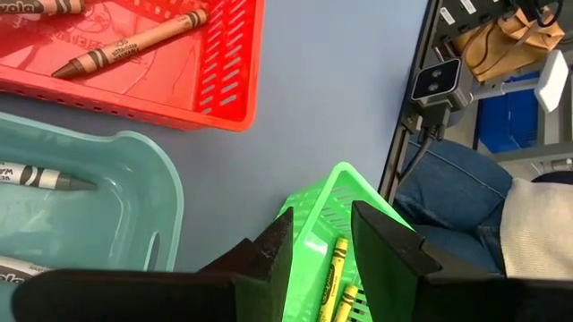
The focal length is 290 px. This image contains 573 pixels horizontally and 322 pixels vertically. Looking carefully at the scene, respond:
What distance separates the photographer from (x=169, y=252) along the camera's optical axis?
10.4 centimetres

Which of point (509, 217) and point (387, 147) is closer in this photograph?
point (387, 147)

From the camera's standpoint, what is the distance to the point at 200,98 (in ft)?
0.560

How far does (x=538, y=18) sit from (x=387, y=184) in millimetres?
603

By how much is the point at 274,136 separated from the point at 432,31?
28.1 cm

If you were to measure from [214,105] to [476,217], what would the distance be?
64.9 cm

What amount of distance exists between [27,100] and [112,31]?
5.4cm

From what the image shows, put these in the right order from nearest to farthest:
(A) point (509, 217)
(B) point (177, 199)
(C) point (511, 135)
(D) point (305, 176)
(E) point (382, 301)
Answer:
1. (E) point (382, 301)
2. (B) point (177, 199)
3. (D) point (305, 176)
4. (A) point (509, 217)
5. (C) point (511, 135)

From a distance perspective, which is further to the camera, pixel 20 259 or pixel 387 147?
pixel 387 147

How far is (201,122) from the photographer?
12.0cm

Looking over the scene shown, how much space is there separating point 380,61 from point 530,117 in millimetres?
2074

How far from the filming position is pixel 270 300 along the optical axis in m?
0.062

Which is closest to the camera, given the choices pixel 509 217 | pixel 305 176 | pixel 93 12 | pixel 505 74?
pixel 93 12

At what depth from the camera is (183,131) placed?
17.1 cm

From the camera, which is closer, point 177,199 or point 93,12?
point 177,199

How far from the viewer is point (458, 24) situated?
63.4 centimetres

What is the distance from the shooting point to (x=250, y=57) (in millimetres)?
140

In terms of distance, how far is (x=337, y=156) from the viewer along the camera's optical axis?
237 millimetres

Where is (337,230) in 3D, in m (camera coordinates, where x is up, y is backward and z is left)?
(-0.049, -0.215, -0.036)

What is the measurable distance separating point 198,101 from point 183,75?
0.018 m

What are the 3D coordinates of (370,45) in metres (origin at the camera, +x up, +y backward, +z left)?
(0.117, -0.284, -0.080)

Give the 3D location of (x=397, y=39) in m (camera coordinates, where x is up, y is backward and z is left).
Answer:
(0.135, -0.312, -0.117)

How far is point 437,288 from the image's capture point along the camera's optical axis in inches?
2.06
